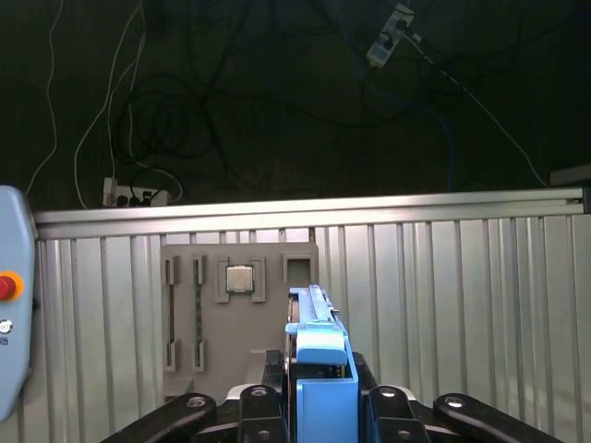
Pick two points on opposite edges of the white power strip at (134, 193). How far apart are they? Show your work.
Real size ≈ 22.8 cm
Edges: (103, 192), (169, 196)
Apparent size = sqrt((169 - 103)^2 + (196 - 192)^2) = 66 px
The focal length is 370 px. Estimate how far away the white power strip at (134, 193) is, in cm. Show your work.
Distance from the camera = focal length * real size / apparent size = 370 * 22.8 / 66 = 127.8 cm
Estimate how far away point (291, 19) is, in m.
1.323
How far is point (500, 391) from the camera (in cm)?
50.0
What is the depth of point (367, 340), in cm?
49.5
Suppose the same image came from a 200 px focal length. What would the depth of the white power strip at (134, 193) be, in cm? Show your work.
Distance from the camera = focal length * real size / apparent size = 200 * 22.8 / 66 = 69.1 cm
